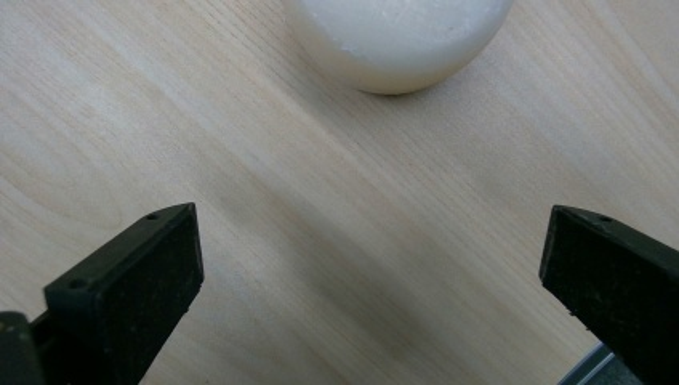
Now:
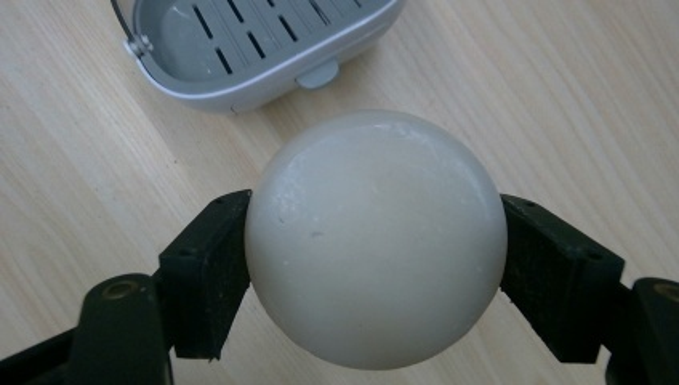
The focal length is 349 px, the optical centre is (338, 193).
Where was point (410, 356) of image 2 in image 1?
moved
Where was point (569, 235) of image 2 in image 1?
on the gripper
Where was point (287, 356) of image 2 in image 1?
[270, 65]
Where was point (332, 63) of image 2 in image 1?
out of view
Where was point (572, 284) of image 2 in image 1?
on the gripper
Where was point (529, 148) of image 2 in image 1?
out of view
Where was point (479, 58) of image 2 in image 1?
out of view
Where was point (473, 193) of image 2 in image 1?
moved
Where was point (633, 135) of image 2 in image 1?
out of view
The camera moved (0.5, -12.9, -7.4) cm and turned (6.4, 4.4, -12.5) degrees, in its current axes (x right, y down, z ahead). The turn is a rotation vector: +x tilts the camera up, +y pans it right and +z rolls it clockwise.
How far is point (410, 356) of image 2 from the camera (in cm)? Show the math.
In image 1: it moved, so can't triangulate
Depth by eye ≈ 8.1 cm
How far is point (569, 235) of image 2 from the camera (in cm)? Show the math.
In image 1: it moves with the camera, so can't triangulate
Depth by eye ≈ 7.5 cm
